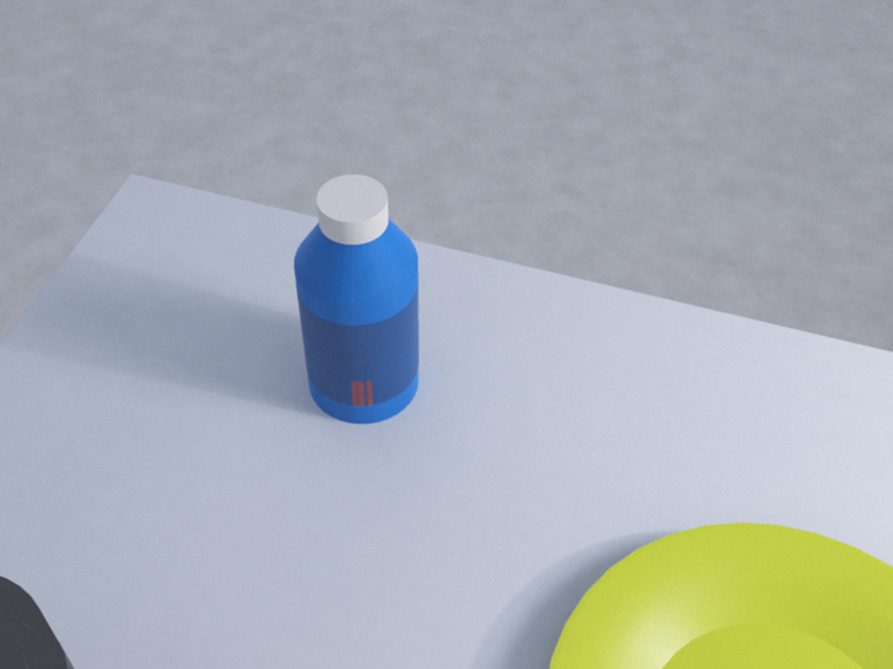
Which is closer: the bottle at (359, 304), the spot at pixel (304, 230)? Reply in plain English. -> Out of the bottle at (359, 304) and the spot at pixel (304, 230), closest to the camera is the bottle at (359, 304).
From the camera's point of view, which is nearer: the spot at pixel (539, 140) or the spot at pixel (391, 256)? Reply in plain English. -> Looking at the spot at pixel (539, 140) and the spot at pixel (391, 256), what sits nearer the lens is the spot at pixel (391, 256).
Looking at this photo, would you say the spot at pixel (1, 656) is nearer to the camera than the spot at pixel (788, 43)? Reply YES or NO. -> YES
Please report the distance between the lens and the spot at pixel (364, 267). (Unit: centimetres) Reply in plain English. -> The distance from the camera to the spot at pixel (364, 267) is 46.7 centimetres.
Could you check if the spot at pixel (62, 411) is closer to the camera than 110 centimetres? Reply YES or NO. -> YES
